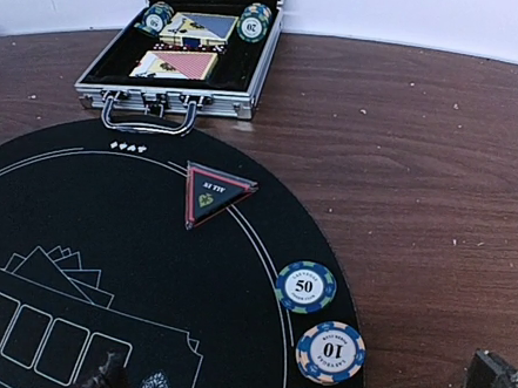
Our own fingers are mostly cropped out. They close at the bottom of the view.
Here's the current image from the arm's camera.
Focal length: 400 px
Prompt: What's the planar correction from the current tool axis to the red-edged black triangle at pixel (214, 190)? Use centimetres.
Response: left: 7.0 centimetres / down: 5.9 centimetres

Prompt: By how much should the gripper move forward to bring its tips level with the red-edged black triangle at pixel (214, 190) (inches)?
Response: about 9.2 inches

